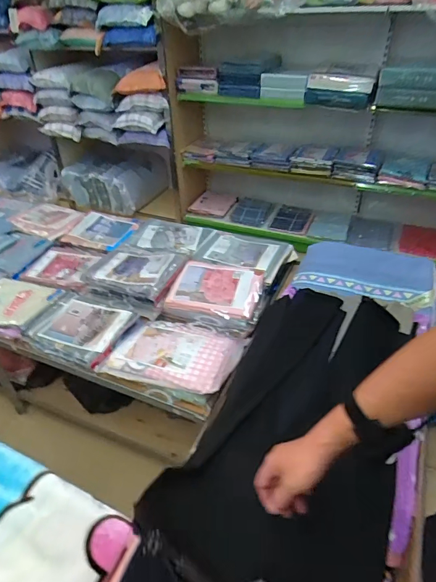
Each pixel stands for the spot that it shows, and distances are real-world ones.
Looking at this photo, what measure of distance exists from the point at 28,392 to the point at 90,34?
1880 mm

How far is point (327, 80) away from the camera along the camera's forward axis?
2.18 meters

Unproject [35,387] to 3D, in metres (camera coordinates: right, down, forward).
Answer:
(-0.755, 0.400, 1.621)

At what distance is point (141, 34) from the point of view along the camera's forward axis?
2.11 m

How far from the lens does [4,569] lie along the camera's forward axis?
2.635 feet

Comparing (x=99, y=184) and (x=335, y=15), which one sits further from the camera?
(x=99, y=184)

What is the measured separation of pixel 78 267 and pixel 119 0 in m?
1.47

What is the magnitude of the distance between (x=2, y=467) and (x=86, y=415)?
62.2 centimetres

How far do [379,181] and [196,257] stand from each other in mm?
1398

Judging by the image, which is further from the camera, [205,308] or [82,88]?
[82,88]

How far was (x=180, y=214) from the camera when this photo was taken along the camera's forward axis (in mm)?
2835

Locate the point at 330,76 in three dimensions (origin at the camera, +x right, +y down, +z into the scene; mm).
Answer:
(622, -1187, 2173)

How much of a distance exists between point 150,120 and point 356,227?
1500 mm

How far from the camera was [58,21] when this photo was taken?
210.1 cm

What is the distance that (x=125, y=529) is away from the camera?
878mm

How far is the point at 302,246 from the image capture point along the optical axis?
102.17 inches

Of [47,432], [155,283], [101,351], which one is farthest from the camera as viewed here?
[47,432]

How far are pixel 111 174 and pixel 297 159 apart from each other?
1.28 meters

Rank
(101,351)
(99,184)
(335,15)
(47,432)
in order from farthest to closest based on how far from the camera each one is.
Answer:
1. (99,184)
2. (335,15)
3. (47,432)
4. (101,351)

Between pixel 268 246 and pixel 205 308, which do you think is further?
pixel 268 246

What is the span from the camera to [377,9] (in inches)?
83.83

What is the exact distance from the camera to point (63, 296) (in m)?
1.52

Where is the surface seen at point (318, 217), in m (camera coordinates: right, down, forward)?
(0.725, -0.533, 2.831)
